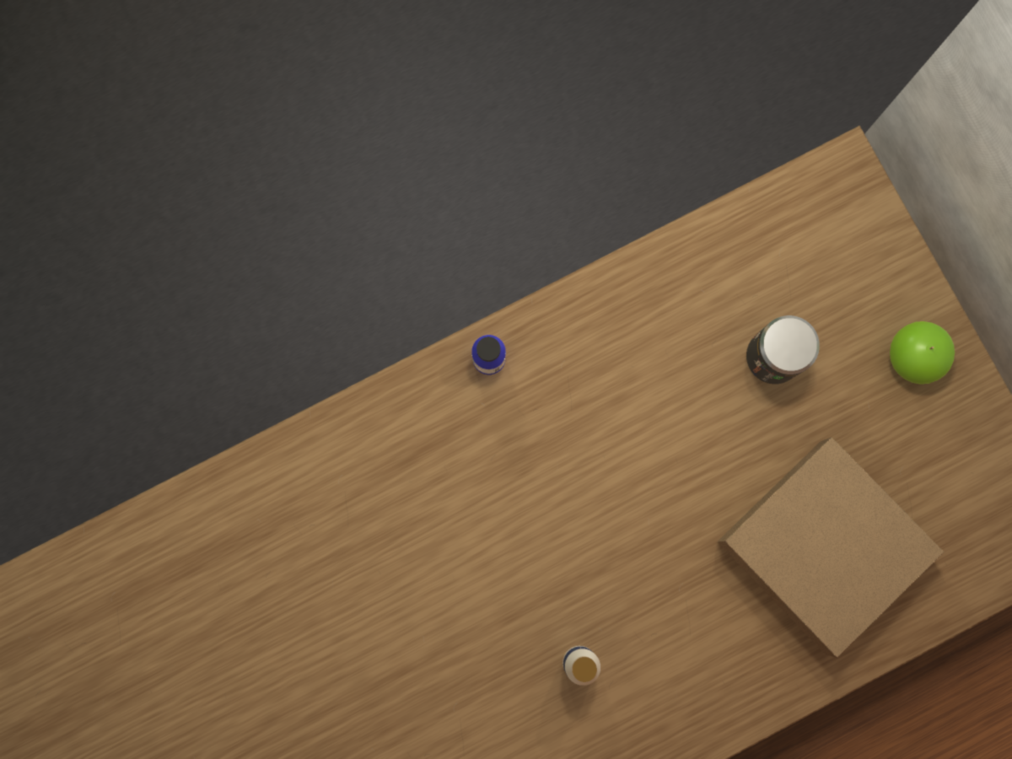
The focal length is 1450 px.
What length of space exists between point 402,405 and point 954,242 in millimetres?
789

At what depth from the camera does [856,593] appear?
1.797 meters

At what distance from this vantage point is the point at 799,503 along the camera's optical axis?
181.1 centimetres

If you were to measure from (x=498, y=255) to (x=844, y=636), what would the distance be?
1172 millimetres

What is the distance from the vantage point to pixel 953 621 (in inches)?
73.27

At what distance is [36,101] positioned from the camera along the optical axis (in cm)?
276.4

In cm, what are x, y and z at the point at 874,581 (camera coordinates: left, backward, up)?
(-45.8, -179.9, -25.1)

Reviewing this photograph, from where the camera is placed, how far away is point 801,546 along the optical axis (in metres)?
1.804

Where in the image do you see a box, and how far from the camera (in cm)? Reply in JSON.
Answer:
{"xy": [830, 547], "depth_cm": 180.4}

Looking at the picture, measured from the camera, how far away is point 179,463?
8.796ft

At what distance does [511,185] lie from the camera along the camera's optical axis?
2748 mm

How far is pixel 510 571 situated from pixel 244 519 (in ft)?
1.149

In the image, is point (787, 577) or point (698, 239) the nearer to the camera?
point (787, 577)

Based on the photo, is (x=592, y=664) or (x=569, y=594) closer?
(x=592, y=664)

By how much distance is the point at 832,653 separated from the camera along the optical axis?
1.789 m

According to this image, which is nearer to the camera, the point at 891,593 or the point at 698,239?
the point at 891,593

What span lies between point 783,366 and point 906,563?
290 millimetres

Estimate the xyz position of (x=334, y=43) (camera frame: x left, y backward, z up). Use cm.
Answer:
(33.0, -278.1, 64.6)
